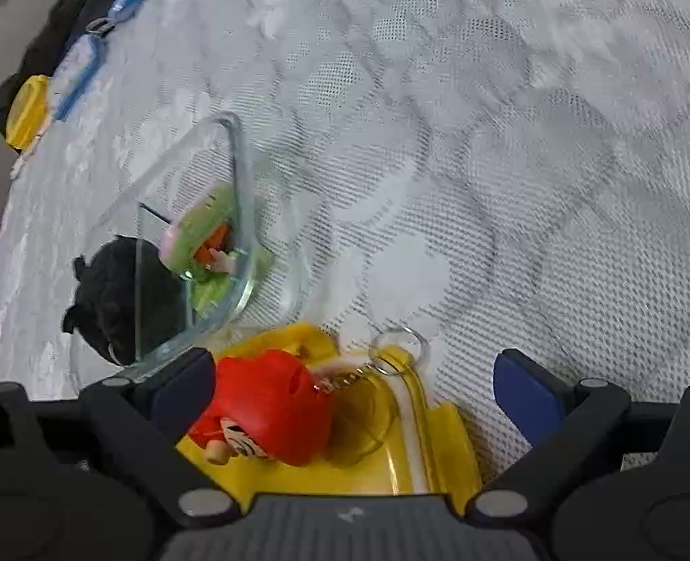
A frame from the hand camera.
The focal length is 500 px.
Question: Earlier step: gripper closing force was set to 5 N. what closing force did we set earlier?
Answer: The closing force was set to 5 N.

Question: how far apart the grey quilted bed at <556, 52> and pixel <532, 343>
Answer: Roughly 140 millimetres.

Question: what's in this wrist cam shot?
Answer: A gripper is over a pale quilted surface with a red doll keychain on a yellow pouch, next to a clear container with a black fuzzy item and a green item by it.

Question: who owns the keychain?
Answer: Can't tell from the photo.

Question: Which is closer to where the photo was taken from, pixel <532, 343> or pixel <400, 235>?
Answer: Pixel <532, 343> is closer to the camera.

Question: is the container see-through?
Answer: Yes, it's clear.

